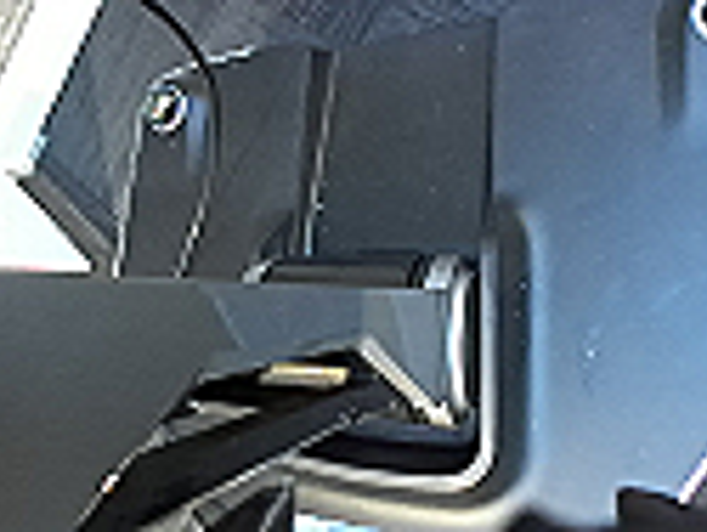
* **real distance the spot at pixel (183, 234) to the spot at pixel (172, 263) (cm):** 3.3
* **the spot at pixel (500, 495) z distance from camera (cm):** 35.2
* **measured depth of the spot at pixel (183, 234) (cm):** 54.5
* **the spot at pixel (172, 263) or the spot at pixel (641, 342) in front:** spot at pixel (641, 342)
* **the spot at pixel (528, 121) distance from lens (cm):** 40.6
